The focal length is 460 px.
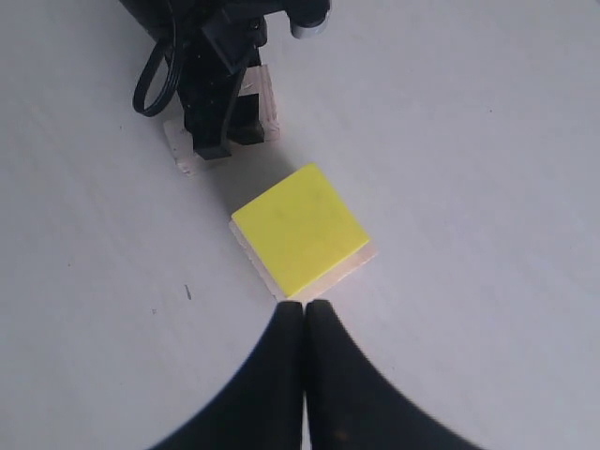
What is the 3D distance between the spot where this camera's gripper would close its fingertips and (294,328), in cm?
2.3

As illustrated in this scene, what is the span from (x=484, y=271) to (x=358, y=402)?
370mm

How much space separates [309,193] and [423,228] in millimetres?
174

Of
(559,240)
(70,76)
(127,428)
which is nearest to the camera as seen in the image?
(127,428)

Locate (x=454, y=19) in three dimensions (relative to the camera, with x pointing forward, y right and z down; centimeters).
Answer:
(45.9, 15.3, -18.5)

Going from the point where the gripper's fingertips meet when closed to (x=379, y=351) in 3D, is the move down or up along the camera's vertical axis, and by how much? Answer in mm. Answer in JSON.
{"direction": "down", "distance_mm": 89}

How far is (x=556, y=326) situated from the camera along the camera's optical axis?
0.399 metres

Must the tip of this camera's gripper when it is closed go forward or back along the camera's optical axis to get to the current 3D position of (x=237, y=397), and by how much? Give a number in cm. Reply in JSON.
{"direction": "back", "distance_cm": 4.6}

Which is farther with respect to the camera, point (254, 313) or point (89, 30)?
point (89, 30)

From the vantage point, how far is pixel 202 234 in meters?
0.418

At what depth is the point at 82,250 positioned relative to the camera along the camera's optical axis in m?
0.416

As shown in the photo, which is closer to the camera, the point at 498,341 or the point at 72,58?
the point at 498,341

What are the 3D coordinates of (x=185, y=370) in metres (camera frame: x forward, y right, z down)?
(0.395, -0.097, 0.139)

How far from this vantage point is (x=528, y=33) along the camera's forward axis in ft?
1.499

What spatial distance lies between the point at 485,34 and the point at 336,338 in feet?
1.466

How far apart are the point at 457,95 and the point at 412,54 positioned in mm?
58

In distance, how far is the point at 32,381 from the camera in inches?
15.50

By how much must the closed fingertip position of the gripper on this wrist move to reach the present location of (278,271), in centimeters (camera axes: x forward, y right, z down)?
(14.9, -1.3, 0.4)

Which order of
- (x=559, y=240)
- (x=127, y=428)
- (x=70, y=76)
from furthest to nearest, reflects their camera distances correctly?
(x=70, y=76) → (x=559, y=240) → (x=127, y=428)

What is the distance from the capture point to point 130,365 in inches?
15.60

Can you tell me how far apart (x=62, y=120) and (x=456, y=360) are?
0.417 metres

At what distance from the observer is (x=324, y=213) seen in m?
0.278

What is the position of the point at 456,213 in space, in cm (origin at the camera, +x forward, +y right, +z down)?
(41.9, 14.2, 0.6)

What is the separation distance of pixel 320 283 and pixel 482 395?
7.89 inches

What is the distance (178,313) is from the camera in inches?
15.94

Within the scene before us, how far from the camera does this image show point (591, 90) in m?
0.446
